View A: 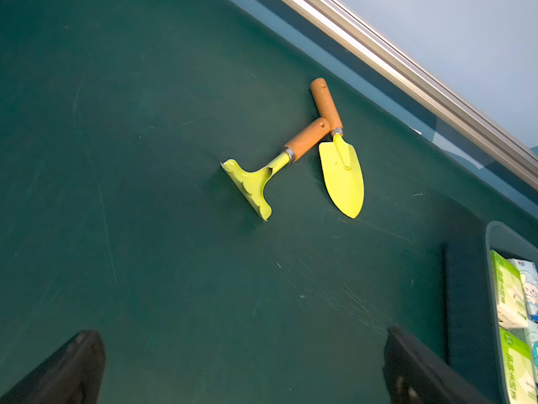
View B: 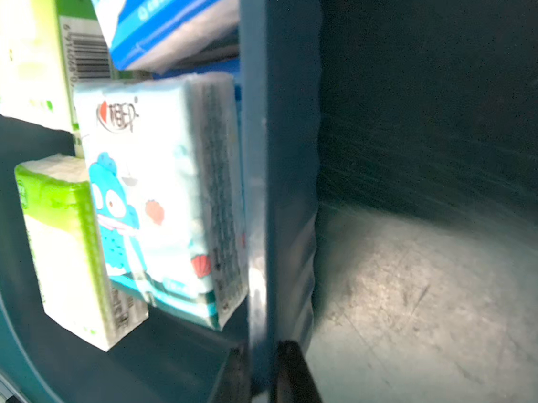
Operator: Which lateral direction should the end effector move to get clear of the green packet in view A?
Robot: left
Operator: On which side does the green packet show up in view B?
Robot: left
